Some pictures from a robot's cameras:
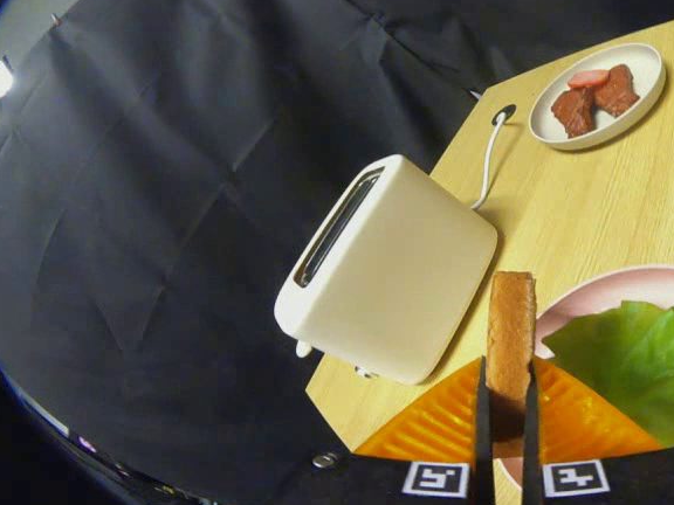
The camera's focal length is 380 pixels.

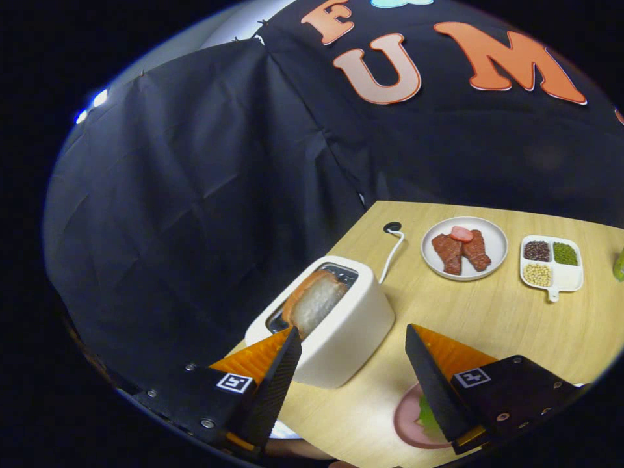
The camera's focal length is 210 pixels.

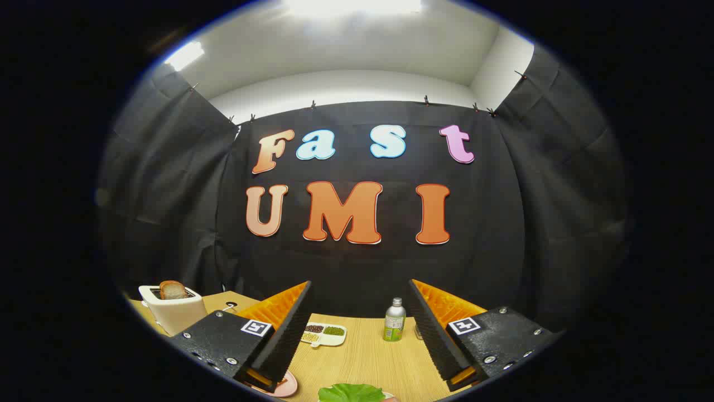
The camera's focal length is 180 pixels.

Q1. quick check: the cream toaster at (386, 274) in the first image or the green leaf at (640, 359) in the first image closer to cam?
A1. The green leaf

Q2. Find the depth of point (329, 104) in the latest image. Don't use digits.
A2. One hundred twenty-three centimetres

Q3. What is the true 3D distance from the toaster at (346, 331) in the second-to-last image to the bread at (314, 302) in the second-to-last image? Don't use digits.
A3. Six centimetres

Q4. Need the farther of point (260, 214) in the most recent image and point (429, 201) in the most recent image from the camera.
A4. Point (260, 214) in the most recent image

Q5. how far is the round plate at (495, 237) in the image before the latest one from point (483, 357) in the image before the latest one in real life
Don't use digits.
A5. Forty-four centimetres

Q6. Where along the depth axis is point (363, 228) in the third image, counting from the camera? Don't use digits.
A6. Eighty centimetres

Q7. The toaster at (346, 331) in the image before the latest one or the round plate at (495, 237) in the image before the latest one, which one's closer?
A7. The toaster

